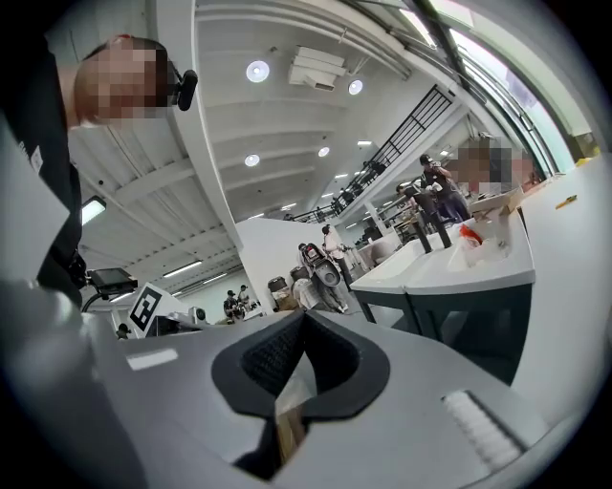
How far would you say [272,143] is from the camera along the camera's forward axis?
4.85m

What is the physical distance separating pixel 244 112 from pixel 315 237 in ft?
16.33

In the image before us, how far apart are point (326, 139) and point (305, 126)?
4.597 feet

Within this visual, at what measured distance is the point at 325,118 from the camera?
15.005ft

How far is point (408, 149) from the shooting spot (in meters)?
3.62

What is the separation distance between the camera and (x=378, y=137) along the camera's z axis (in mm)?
4358

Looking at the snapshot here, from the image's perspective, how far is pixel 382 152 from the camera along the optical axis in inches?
181.40

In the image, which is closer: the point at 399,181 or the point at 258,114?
the point at 258,114

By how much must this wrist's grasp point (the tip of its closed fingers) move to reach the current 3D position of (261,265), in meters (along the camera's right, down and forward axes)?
(-1.525, 0.924, 4.759)

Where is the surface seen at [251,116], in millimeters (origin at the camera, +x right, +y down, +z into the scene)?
(-1681, -3792, 3614)

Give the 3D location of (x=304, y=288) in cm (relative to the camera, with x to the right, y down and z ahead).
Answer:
(-2.6, 114.6, 314.5)

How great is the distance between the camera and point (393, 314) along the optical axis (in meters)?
0.85

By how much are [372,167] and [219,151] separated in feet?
18.99

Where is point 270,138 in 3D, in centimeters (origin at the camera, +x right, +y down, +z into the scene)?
(-129.9, -362.4, 463.6)

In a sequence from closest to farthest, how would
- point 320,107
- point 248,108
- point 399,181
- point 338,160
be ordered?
point 248,108 < point 320,107 < point 399,181 < point 338,160

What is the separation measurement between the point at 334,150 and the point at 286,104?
294.8 cm

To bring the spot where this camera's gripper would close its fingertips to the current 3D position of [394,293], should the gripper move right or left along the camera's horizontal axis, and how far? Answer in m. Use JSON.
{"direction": "right", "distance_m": 0.359}

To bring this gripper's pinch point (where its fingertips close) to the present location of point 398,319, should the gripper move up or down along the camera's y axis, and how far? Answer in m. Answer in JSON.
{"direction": "down", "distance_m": 0.469}

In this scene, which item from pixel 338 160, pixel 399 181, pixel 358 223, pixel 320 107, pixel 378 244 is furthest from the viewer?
pixel 358 223

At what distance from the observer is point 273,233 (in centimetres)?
552.2

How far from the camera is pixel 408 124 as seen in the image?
327.7cm

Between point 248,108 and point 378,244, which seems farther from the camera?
point 248,108

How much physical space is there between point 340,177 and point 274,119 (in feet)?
13.74

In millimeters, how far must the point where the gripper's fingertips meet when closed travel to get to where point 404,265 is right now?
835

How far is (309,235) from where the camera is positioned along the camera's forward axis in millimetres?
5738

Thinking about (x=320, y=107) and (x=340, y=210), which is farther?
(x=340, y=210)

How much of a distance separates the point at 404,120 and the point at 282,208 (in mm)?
7041
